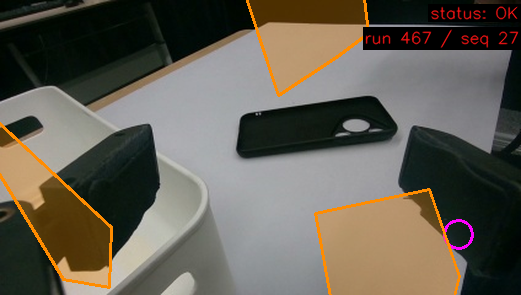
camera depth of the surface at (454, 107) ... 30 cm
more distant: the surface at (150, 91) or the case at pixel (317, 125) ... the surface at (150, 91)
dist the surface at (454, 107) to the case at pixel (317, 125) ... 16 cm
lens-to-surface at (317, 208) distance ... 22 cm
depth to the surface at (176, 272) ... 11 cm
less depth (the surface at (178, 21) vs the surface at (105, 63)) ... the surface at (105, 63)
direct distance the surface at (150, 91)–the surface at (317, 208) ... 37 cm
